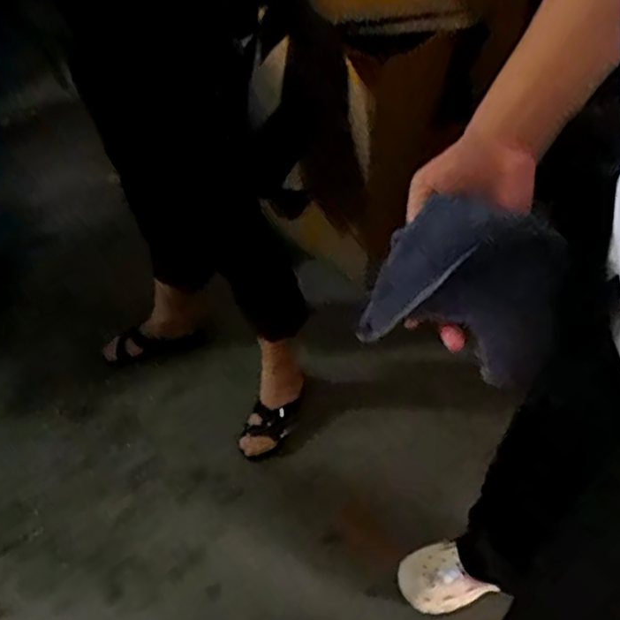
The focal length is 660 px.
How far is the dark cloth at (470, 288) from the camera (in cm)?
50.2
